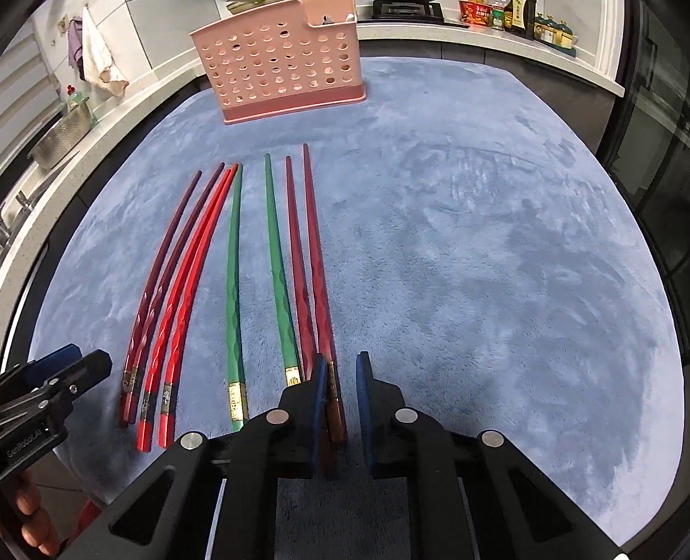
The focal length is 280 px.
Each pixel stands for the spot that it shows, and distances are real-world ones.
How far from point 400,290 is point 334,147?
6.07 inches

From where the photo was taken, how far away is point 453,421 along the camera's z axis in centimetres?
11.0

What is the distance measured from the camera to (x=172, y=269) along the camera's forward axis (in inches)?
7.16

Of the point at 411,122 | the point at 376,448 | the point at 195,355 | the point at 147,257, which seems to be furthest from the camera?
the point at 411,122

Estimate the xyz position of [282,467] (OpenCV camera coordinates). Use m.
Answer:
(-0.016, 0.047, 0.058)

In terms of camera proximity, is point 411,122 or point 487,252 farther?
point 411,122

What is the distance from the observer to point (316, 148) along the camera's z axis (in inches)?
9.22

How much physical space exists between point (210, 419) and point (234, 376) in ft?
0.095

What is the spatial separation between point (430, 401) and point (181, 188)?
283mm

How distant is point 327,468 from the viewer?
0.106m

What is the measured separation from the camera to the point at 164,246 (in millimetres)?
196

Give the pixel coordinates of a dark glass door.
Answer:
(658, 148)

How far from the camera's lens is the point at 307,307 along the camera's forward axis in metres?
0.151

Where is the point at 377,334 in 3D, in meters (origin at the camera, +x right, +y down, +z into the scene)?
(0.016, 0.027, 0.139)

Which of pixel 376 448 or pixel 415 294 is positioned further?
pixel 415 294

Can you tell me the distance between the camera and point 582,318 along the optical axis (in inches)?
4.83

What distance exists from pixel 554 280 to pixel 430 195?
10.2 centimetres

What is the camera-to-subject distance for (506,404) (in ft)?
0.357
